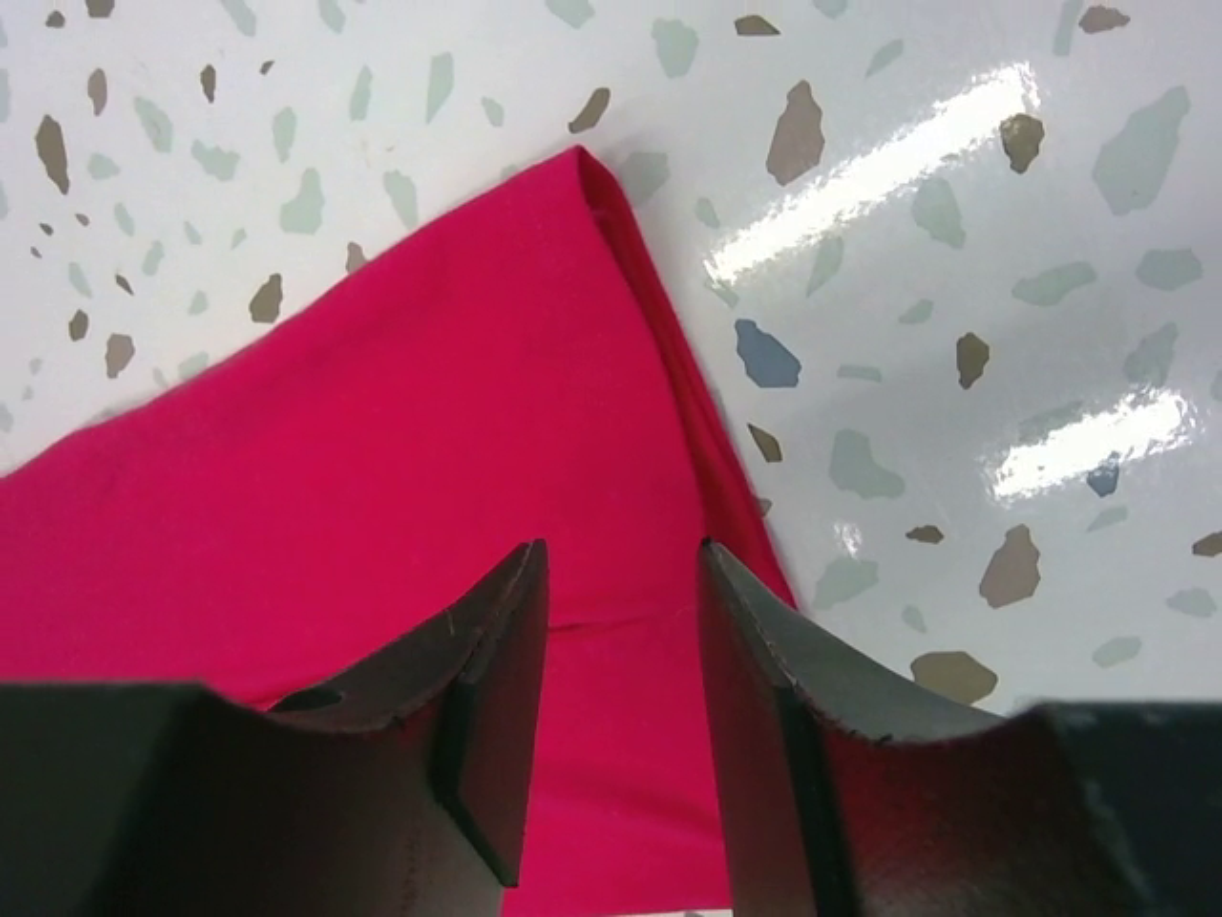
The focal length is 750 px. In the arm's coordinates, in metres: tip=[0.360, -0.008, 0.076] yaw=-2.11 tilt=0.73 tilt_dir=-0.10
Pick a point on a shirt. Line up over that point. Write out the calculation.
Shirt: at (382, 478)
Where the gripper would land: (702, 487)
Error right in the picture ≈ -0.108 m
Error up in the picture ≈ -0.007 m
Picture right, in the arm's axes = (cos(yaw), sin(yaw)) = (cos(-2.11), sin(-2.11)) = (-0.513, -0.858)
Picture up, in the arm's axes = (-sin(yaw), cos(yaw)) = (0.858, -0.513)
Move = error right × picture right + error up × picture up = -0.108 × (-0.513, -0.858) + (-0.007) × (0.858, -0.513) = (0.049, 0.096) m
Goal = tip + move = (0.360, -0.008) + (0.049, 0.096) = (0.409, 0.088) m
Distance to move = √(0.049² + 0.096²) = 0.108 m
Lined up before moving (within 0.02 m)? 0.108 ≥ 0.02, so no
